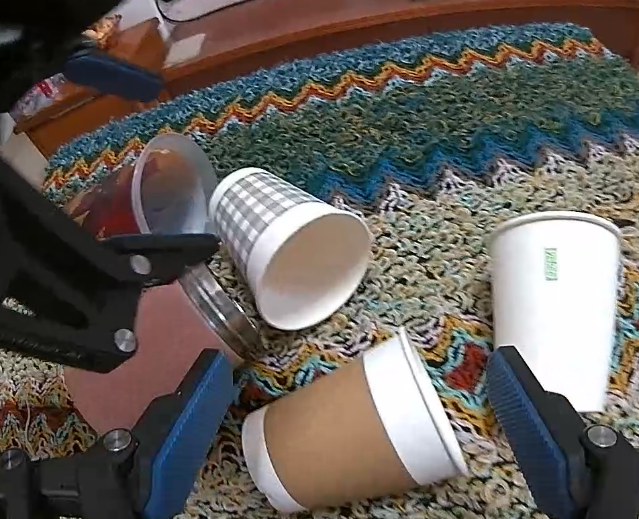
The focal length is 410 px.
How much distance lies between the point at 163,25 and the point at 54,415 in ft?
4.721

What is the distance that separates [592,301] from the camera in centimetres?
14.7

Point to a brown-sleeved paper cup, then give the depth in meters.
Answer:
[348,428], 0.147 meters

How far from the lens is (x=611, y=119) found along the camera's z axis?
0.867ft

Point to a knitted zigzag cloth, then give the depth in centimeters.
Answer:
(489, 119), 29.2 centimeters

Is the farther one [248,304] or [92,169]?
[92,169]

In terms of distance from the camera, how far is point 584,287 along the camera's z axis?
14.8 cm

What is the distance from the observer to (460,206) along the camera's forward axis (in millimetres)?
255

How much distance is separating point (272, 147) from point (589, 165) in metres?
0.248

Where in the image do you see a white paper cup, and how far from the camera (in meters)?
(556, 300), 0.150 meters

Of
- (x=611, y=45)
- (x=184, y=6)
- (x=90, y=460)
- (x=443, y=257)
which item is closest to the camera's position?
(x=90, y=460)

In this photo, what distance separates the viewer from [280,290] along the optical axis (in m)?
0.225

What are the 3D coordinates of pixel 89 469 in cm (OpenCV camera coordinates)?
(-4.8, 4.3, 6.8)

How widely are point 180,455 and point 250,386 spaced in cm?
14.4

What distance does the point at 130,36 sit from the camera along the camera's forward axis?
3.665ft

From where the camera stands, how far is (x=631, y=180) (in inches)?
9.01

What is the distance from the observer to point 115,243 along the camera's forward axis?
0.124 meters

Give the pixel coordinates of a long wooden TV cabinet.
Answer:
(409,5)

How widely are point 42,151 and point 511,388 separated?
58.53 inches

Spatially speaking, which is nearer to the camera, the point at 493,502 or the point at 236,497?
the point at 493,502

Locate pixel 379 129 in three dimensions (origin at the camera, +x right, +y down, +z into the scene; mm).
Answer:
(46, -102, 312)
